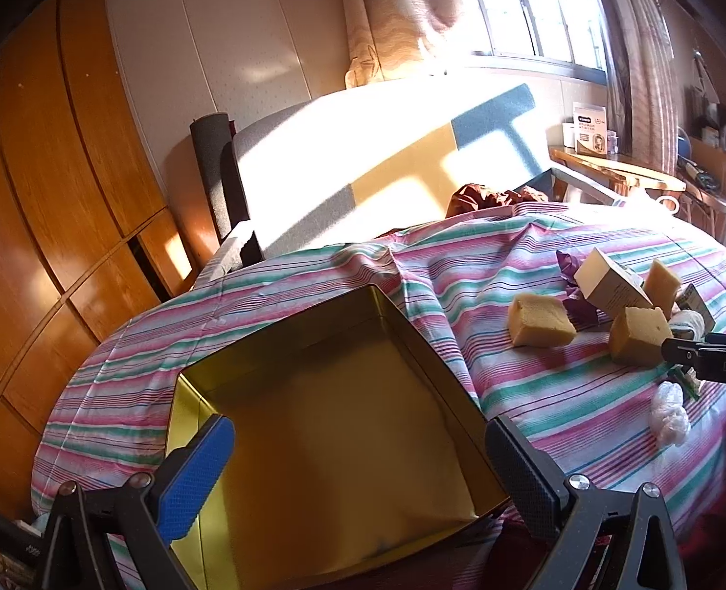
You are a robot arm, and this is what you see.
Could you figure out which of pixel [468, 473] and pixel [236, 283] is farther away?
pixel [236, 283]
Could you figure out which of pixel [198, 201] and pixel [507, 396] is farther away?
pixel [198, 201]
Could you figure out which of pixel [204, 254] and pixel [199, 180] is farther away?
pixel [204, 254]
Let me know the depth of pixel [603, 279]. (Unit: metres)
0.248m
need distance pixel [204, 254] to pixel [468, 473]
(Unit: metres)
1.513m
